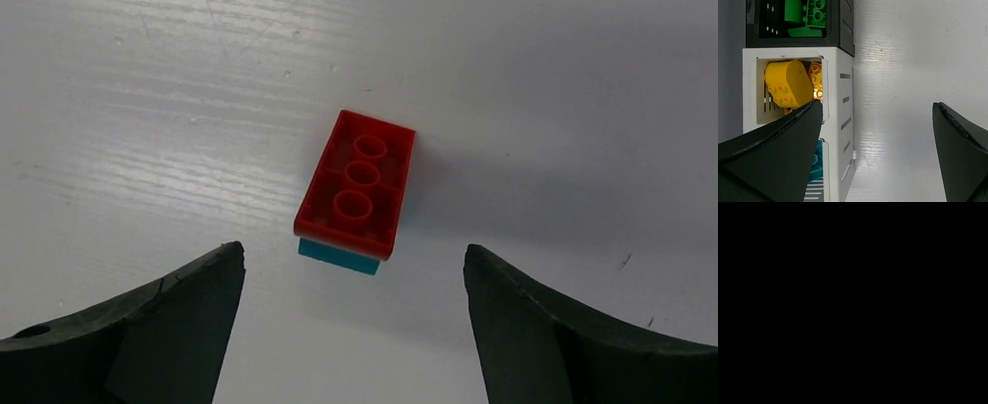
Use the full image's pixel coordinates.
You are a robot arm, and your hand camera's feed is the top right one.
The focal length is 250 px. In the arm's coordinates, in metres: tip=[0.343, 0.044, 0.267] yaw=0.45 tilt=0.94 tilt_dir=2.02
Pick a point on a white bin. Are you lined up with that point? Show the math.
White bin: at (839, 132)
Where the gripper would land if lowered straight down: (884, 95)
Offset right in the image: about -0.048 m
Offset up in the image: about -0.039 m
Image right, in the arm's axes = (cos(yaw), sin(yaw)) = (cos(0.45), sin(0.45)) = (0.900, 0.435)
Image up, in the arm's axes = (-sin(yaw), cos(yaw)) = (-0.435, 0.900)
Move = offset right * image right + offset up * image up = -0.048 * (0.900, 0.435) + (-0.039) * (-0.435, 0.900) = (-0.026, -0.056) m
Target = tip + move = (0.343, 0.044) + (-0.026, -0.056) = (0.317, -0.012) m
Length of the move = sqrt((-0.026)^2 + (-0.056)^2) = 0.062 m
Lined up (within 0.02 m)? 0.062 >= 0.02, so no
